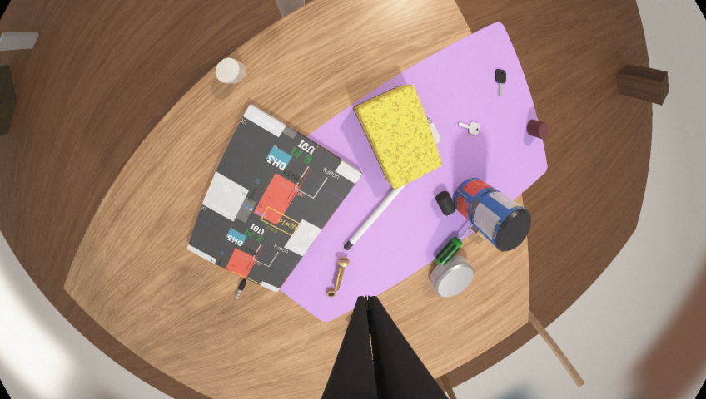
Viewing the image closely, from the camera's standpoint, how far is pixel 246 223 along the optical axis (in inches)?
12.87

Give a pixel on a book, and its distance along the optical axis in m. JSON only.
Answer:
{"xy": [269, 200], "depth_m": 0.319}

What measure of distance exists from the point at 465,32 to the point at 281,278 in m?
0.47

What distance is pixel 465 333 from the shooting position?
1.928ft

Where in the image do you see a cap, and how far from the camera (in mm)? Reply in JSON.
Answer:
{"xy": [230, 71], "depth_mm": 227}

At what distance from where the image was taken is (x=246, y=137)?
27.9 centimetres

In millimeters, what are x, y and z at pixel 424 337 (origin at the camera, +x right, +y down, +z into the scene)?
(183, 354, 547)

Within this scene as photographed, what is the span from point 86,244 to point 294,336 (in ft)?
1.70

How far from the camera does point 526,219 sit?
0.27 m

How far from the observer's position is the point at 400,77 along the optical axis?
0.29 m

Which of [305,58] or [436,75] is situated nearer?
[305,58]

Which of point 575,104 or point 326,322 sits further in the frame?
point 575,104

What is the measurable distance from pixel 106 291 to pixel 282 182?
0.56m

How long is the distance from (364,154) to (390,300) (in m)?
0.30

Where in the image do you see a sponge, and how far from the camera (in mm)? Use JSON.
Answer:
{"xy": [399, 135], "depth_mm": 282}

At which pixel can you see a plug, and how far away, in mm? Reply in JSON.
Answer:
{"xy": [435, 131], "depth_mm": 322}

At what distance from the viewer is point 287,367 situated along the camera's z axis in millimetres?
526

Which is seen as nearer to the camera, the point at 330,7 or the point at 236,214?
the point at 330,7

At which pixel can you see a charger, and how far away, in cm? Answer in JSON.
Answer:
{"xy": [445, 204], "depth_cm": 35.5}

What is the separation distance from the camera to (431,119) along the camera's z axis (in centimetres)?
31.9

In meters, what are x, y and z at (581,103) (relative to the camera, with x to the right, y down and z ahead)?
(1.893, -0.796, 1.301)

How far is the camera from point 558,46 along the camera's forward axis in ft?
3.57

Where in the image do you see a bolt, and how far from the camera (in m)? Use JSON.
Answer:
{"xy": [343, 263], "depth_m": 0.374}
